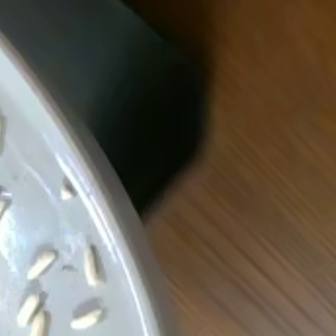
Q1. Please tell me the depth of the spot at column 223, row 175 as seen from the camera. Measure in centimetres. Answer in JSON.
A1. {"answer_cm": 22.4}

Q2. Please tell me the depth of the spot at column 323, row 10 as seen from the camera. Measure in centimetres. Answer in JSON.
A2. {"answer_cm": 20.4}

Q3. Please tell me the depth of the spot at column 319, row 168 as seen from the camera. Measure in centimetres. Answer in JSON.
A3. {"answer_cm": 21.5}

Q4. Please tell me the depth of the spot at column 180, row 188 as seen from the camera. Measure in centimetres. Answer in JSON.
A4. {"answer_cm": 22.9}

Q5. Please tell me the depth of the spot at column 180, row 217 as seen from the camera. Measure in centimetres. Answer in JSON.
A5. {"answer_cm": 23.2}

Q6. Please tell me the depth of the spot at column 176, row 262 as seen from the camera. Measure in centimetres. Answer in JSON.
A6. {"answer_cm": 23.6}

